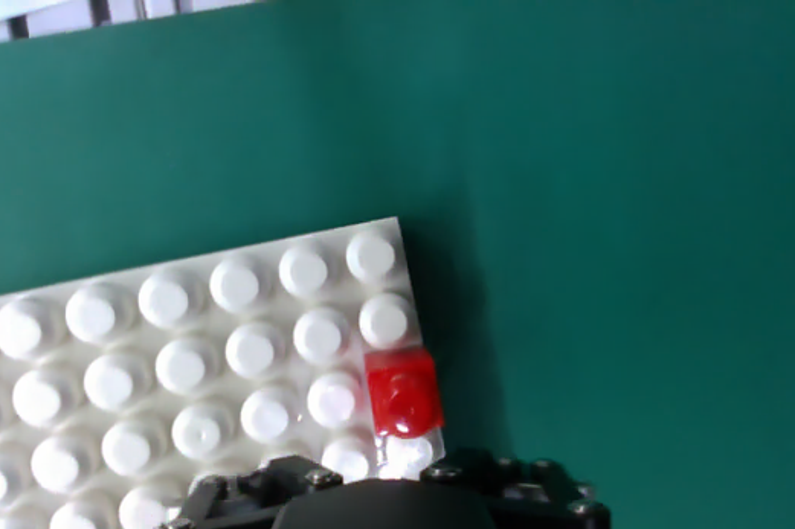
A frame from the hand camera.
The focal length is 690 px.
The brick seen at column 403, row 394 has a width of 3 cm.
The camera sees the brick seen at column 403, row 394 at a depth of 31 cm.
